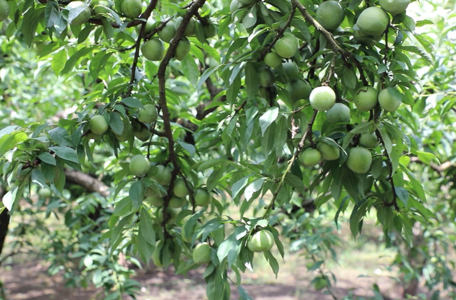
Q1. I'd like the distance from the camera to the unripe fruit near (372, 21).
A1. Approx. 1096 millimeters.

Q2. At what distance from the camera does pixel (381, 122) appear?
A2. Approx. 1138 millimeters.

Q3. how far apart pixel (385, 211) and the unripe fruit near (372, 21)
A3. Approx. 385 millimeters.

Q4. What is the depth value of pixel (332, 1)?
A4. Approx. 1165 millimeters.

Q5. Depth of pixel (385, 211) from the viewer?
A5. Approx. 1289 millimeters.

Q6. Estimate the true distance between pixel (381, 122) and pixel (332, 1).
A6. Approx. 225 millimeters.

